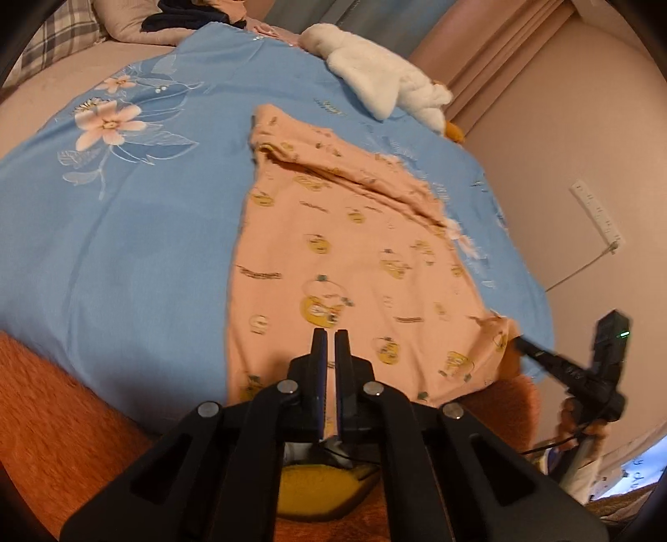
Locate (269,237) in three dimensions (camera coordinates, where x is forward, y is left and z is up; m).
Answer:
(0.203, 0.053, 0.028)

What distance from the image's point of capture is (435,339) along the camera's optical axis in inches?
9.89

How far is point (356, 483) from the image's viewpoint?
0.26m

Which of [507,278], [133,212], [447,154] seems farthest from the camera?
[447,154]

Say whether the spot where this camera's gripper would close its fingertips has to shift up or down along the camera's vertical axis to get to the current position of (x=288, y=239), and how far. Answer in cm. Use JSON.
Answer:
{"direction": "up", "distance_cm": 6.3}

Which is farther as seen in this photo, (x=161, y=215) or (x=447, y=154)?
(x=447, y=154)

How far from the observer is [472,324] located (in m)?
0.31

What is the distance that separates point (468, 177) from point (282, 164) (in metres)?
0.75

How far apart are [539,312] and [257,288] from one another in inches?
28.58

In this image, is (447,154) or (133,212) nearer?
(133,212)

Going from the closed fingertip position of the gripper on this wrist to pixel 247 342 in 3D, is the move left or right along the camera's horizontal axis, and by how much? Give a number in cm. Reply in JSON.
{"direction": "left", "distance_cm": 5.5}

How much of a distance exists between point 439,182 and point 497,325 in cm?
44.6

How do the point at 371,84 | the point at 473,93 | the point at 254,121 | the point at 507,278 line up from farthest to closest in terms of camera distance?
1. the point at 473,93
2. the point at 371,84
3. the point at 507,278
4. the point at 254,121

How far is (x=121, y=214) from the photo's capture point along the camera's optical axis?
0.477ft

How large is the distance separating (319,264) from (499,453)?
192 mm

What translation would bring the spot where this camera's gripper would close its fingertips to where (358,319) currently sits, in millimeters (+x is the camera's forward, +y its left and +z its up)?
(81, -20, -4)

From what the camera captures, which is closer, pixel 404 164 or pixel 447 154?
pixel 404 164

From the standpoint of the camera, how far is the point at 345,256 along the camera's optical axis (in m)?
0.24

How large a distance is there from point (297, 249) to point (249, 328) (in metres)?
0.08

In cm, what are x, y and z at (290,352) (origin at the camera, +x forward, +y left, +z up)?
(16.5, 2.9, -5.3)

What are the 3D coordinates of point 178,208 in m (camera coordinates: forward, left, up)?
(0.179, 0.129, 0.053)

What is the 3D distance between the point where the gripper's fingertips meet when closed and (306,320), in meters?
0.06

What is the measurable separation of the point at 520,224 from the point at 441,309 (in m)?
1.26

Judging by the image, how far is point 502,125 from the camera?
48.05 inches

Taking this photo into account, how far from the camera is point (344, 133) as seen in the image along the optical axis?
1.537 ft

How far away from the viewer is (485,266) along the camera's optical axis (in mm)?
461

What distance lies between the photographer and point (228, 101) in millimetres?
318
